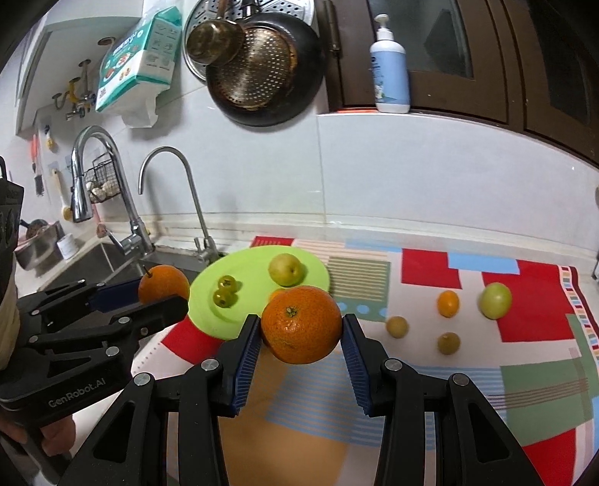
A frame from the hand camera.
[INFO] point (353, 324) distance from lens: 102 mm
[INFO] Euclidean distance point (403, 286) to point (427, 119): 268 mm
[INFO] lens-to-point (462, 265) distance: 336 mm
